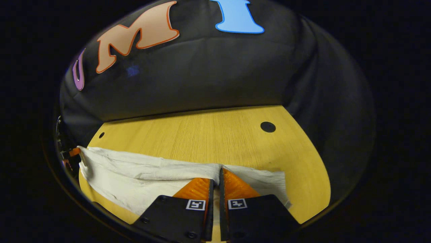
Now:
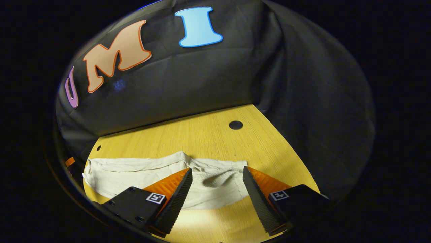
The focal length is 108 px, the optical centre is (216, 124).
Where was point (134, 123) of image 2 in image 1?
[145, 113]
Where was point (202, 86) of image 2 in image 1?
[236, 78]
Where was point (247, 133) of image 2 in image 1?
[280, 138]
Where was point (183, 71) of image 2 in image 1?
[217, 57]
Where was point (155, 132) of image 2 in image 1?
[170, 125]
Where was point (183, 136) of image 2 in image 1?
[207, 135]
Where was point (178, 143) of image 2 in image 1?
[200, 141]
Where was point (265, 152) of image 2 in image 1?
[298, 161]
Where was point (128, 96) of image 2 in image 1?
[143, 80]
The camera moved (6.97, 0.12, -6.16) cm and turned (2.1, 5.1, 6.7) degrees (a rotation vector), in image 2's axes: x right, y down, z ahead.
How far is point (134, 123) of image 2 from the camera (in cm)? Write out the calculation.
In image 1: (145, 113)
Lens distortion: too large to triangulate
Depth by eye: about 41.5 cm
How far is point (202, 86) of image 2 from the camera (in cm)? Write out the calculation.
In image 1: (236, 78)
Lens distortion: too large to triangulate
Depth by eye: about 38.7 cm
